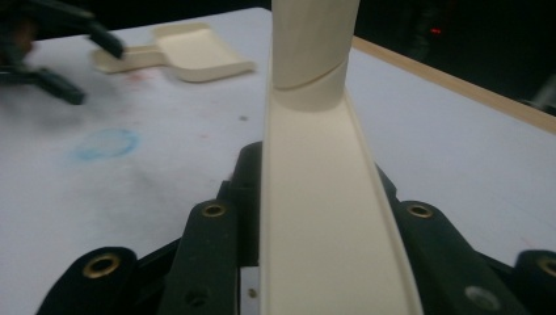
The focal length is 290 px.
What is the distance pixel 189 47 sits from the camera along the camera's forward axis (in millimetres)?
424

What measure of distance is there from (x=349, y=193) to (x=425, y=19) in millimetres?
1964

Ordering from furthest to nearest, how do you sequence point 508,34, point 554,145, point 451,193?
point 508,34 > point 554,145 > point 451,193

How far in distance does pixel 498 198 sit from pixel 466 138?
82 mm

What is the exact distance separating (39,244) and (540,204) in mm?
374

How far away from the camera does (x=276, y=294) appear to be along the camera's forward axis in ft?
0.200

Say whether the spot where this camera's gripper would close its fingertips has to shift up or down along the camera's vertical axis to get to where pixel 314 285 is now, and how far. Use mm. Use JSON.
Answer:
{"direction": "down", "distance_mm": 19}

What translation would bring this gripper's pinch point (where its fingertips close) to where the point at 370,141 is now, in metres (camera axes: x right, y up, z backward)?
(0.084, 0.025, -0.172)

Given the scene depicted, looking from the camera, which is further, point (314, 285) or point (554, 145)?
point (554, 145)

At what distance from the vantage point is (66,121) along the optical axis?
0.917ft

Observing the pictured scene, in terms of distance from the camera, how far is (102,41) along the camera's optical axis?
1.030ft

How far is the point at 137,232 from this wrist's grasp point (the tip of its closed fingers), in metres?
0.137

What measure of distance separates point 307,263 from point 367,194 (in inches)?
1.01

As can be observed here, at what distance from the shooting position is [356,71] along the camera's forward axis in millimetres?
401

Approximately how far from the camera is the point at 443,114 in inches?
12.93

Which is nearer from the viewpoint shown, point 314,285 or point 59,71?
point 314,285

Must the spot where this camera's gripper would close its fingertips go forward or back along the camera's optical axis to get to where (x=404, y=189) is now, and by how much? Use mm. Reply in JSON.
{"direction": "forward", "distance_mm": 124}

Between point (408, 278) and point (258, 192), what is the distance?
0.044m

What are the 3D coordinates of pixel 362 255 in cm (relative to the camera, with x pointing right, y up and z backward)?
(2.0, -2.2, -6.5)

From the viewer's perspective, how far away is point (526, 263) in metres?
0.061

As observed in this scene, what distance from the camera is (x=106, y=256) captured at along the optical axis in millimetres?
63

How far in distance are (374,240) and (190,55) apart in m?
0.402

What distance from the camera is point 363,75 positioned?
0.393m

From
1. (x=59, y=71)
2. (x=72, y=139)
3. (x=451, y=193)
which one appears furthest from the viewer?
(x=59, y=71)

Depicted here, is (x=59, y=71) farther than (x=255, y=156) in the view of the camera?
Yes

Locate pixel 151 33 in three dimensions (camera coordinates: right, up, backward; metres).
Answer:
(-0.191, 0.190, -0.430)

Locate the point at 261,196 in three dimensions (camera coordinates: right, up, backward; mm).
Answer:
(-4, -11, -81)
